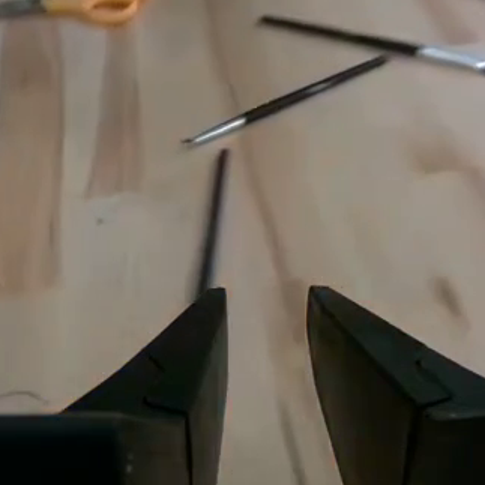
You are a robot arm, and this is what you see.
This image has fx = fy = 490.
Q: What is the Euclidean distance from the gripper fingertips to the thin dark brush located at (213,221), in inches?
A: Looks like 5.4 in.
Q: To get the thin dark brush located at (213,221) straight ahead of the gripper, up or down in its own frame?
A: It's down.
